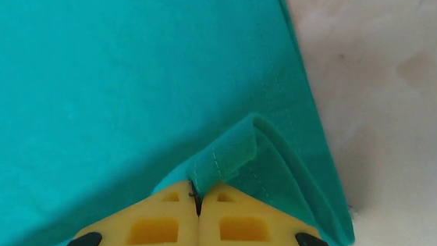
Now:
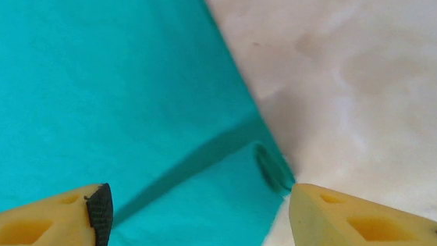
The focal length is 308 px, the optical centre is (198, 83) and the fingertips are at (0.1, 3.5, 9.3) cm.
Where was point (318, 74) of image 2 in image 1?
[425, 114]
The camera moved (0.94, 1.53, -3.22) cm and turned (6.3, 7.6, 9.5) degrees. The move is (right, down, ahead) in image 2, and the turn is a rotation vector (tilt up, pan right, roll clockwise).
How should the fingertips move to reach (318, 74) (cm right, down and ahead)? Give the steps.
Same point in image 1: (425, 114)
Lens distortion: small
Corrected for the turn = (425, 114) rotated by (-6.3, -7.6, -9.5) degrees = (374, 112)
Disparity in x = 374 - 318 = 56 px
Pixels from centre = 374 - 198 = 176 px
Depth = (focal length * move right - pixels from centre * move ahead) / disparity = (308 * 0.94 - 176 * (-3.22)) / 56 = (289.52 - (-566.72)) / 56 = 856.24 / 56 = 15.3 cm
Right of the camera = (x - centre x) * depth / focal length = (318 - 198) * 15.3 / 308 = 6.0 cm
Down from the camera = (y - centre y) * depth / focal length = (74 - 83) * 15.3 / 308 = -0.4 cm
From the fingertips = (right, down, depth) - fingertips = (6.0, -0.4, 15.3) - (0.1, 3.5, 9.3) = (5.9, -3.9, 6.0) cm
If I closed now, would that point be between the fingertips? no
